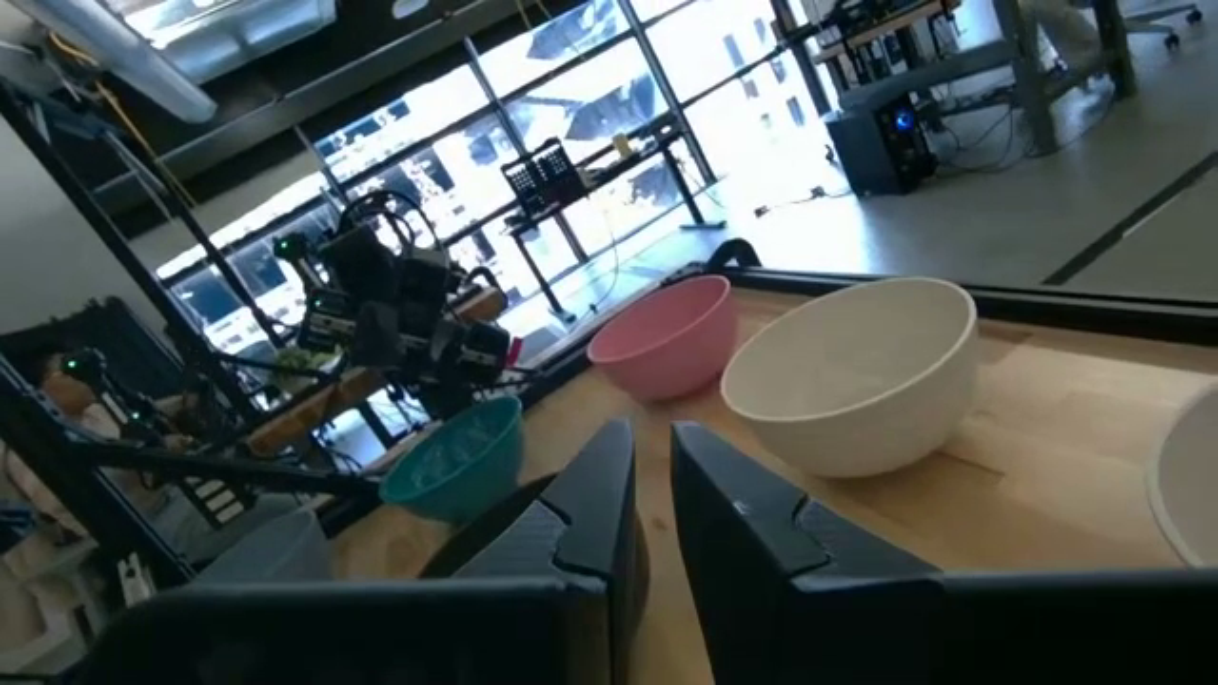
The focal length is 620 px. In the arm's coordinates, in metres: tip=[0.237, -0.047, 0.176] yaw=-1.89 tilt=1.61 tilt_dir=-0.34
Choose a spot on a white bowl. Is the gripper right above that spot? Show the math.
White bowl: pixel (847, 383)
Spot straight below the gripper: below the image
Gap right in the image ≈ 0.092 m
Gap up in the image ≈ 0.309 m
Image right, in the arm's axes = (cos(yaw), sin(yaw)) = (cos(-1.89), sin(-1.89)) = (-0.314, -0.949)
Image up, in the arm's axes = (-sin(yaw), cos(yaw)) = (0.949, -0.314)
Move = gap right * image right + gap up * image up = 0.092 * (-0.314, -0.949) + 0.309 * (0.949, -0.314) = (0.264, -0.184) m
Goal = tip + move = (0.237, -0.047) + (0.264, -0.184) = (0.501, -0.231) m
Distance to move = sqrt(0.264^2 + (-0.184)^2) = 0.322 m
Lined up (within 0.02 m)? 0.322 >= 0.02, so no
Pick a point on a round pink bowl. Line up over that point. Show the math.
Round pink bowl: pixel (661, 351)
Spot straight below the gripper: below the image
Gap right in the image ≈ -0.022 m
Gap up in the image ≈ 0.405 m
Image right, in the arm's axes = (cos(yaw), sin(yaw)) = (cos(-1.89), sin(-1.89)) = (-0.314, -0.949)
Image up, in the arm's axes = (-sin(yaw), cos(yaw)) = (0.949, -0.314)
Move = gap right * image right + gap up * image up = -0.022 * (-0.314, -0.949) + 0.405 * (0.949, -0.314) = (0.391, -0.106) m
Goal = tip + move = (0.237, -0.047) + (0.391, -0.106) = (0.628, -0.153) m
Distance to move = sqrt(0.391^2 + (-0.106)^2) = 0.405 m
Lined up before the move (within 0.02 m)? 0.405 >= 0.02, so no
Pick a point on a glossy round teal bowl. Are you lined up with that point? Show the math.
Glossy round teal bowl: pixel (450, 478)
Spot straight below the gripper: below the image
Gap right in the image ≈ -0.226 m
Gap up in the image ≈ 0.363 m
Image right, in the arm's axes = (cos(yaw), sin(yaw)) = (cos(-1.89), sin(-1.89)) = (-0.314, -0.949)
Image up, in the arm's axes = (-sin(yaw), cos(yaw)) = (0.949, -0.314)
Move = gap right * image right + gap up * image up = -0.226 * (-0.314, -0.949) + 0.363 * (0.949, -0.314) = (0.415, 0.100) m
Goal = tip + move = (0.237, -0.047) + (0.415, 0.100) = (0.652, 0.053) m
Distance to move = sqrt(0.415^2 + 0.100^2) = 0.427 m
Lined up (within 0.02 m)? 0.427 >= 0.02, so no
